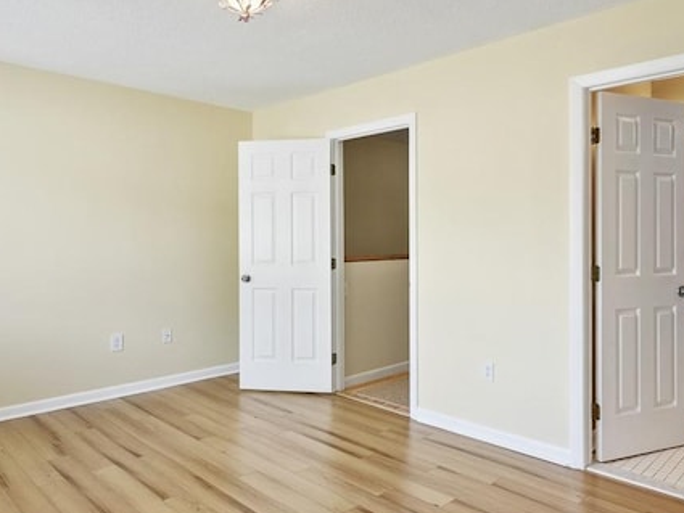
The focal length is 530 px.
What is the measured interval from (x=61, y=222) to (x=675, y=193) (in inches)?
160

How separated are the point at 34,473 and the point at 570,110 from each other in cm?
343

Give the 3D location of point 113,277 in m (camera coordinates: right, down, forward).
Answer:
(-1.81, 0.17, 4.13)

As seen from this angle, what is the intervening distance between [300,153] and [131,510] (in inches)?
113

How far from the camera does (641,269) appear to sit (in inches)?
118

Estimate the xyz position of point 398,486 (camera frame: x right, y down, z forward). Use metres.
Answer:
(0.28, 1.14, 2.62)

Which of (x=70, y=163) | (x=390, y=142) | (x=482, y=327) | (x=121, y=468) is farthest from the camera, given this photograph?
(x=390, y=142)

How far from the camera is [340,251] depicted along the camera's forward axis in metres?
4.36

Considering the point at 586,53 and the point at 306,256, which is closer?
the point at 586,53

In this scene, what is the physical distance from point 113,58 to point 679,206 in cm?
364

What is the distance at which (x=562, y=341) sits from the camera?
9.58 ft

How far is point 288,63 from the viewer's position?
358cm

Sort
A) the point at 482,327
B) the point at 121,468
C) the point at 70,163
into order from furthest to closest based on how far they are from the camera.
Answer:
the point at 70,163
the point at 482,327
the point at 121,468

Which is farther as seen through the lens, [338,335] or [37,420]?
[338,335]

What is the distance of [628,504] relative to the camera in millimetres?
2459

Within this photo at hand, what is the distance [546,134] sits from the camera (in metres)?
2.97

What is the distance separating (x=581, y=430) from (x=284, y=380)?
2312mm

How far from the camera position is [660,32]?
2585 millimetres

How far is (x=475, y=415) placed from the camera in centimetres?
332

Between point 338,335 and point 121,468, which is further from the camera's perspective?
point 338,335

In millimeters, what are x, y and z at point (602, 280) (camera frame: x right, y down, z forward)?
(1414, 132, 2895)

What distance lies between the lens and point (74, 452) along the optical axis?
9.87ft

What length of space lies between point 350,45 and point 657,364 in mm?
2611
